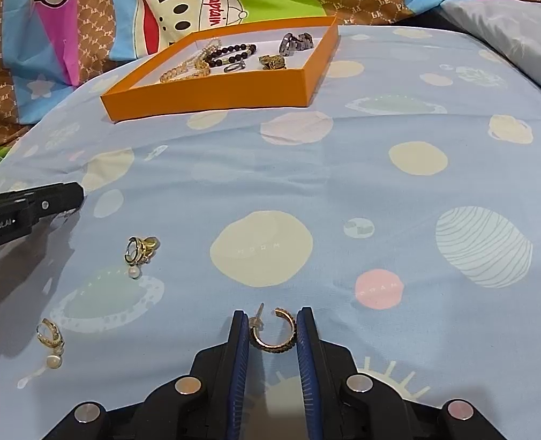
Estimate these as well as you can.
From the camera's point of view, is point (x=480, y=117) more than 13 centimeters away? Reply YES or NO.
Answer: YES.
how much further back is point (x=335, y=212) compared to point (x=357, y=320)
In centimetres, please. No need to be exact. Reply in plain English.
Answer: By about 4 centimeters.
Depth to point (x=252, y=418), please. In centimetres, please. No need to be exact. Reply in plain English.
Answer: It's roughly 10 centimeters from the lens.
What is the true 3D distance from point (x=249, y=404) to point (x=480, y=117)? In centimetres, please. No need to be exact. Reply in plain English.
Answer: I'd say 24 centimeters.
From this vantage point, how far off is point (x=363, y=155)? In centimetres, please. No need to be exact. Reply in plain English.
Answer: Estimated at 19 centimeters.
